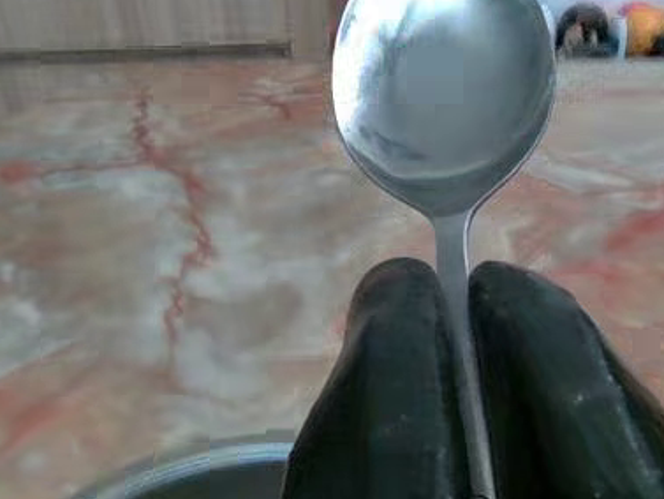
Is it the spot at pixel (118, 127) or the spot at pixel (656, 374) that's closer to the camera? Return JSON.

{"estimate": "spot at pixel (656, 374)"}

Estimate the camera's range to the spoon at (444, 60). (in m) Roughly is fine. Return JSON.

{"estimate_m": 0.13}

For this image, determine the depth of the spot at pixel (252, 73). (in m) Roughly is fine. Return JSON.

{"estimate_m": 0.85}

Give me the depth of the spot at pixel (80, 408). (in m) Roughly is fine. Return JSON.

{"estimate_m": 0.34}

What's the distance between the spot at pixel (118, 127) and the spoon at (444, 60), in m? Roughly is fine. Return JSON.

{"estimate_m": 0.64}

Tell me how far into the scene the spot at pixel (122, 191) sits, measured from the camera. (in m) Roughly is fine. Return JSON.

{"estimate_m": 0.57}

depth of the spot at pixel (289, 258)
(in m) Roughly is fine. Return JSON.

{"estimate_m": 0.45}

